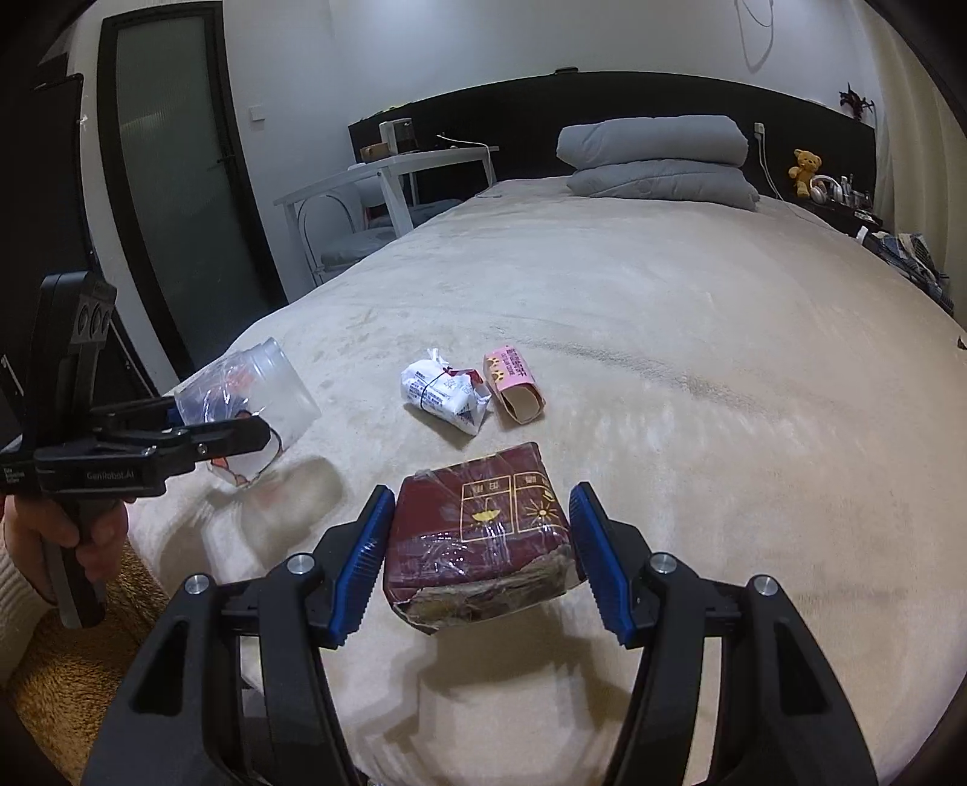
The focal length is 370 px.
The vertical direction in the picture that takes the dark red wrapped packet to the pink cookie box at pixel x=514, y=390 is up.
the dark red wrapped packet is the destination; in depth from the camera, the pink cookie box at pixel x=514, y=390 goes closer
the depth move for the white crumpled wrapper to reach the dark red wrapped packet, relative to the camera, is closer
